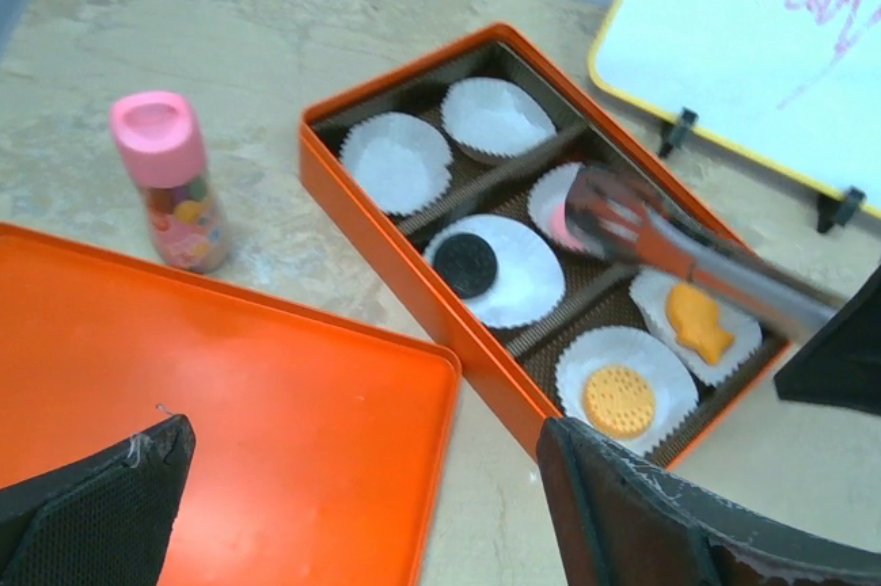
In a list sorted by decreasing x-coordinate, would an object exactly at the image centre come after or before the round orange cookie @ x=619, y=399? after
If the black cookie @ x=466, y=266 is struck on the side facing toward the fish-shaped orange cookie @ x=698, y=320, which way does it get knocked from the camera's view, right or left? left
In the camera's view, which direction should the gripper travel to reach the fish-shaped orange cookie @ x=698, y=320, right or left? right
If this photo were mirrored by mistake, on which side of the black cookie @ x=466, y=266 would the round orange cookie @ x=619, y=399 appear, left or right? left
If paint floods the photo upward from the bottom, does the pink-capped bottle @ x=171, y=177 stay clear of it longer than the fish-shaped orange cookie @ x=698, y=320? yes
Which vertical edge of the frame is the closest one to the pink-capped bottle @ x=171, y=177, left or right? left
